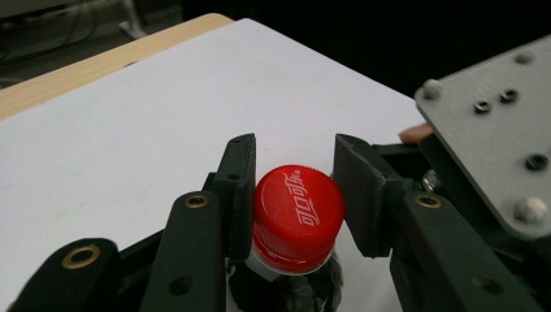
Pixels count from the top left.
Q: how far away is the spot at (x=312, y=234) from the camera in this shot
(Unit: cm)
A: 9.8 centimetres
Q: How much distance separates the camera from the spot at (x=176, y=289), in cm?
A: 5.0 centimetres
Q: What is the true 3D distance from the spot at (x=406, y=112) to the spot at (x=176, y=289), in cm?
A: 44.6 centimetres
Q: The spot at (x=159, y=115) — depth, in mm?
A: 375 millimetres
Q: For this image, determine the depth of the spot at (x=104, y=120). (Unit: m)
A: 0.359 metres
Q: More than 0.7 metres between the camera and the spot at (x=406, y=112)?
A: no
